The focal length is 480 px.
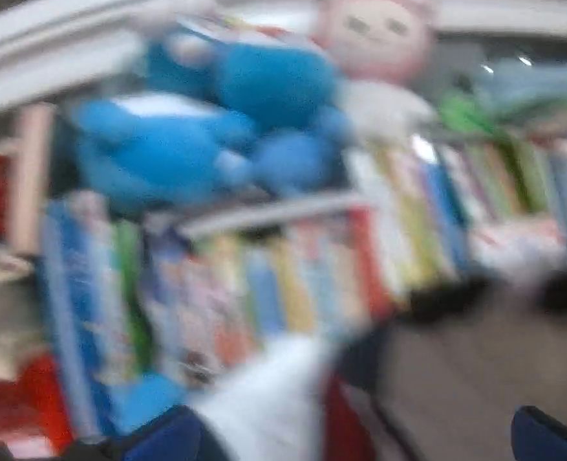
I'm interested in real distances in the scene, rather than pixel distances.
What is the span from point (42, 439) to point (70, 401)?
0.184ft

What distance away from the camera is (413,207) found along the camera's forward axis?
1.827 ft

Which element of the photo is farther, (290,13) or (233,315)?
(290,13)

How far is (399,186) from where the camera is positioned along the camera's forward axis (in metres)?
0.557

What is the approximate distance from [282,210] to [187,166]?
0.363 ft

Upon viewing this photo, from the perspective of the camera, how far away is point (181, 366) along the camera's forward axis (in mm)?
489

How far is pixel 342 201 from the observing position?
50.3 cm

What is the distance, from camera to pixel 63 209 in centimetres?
45.9

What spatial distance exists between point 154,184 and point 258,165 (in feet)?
0.374

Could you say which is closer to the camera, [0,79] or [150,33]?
[150,33]

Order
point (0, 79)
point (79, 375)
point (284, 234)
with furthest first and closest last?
point (0, 79) > point (284, 234) > point (79, 375)

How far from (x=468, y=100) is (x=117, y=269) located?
499 mm

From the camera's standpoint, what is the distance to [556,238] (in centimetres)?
49.7

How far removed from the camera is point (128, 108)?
18.80 inches

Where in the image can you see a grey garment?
(463,395)

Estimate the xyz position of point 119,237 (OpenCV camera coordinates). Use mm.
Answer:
(-171, 4, 481)

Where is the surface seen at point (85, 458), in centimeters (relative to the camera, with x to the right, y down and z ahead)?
(-4.3, 4.5, 8.6)

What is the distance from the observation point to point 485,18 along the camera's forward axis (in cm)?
68.6
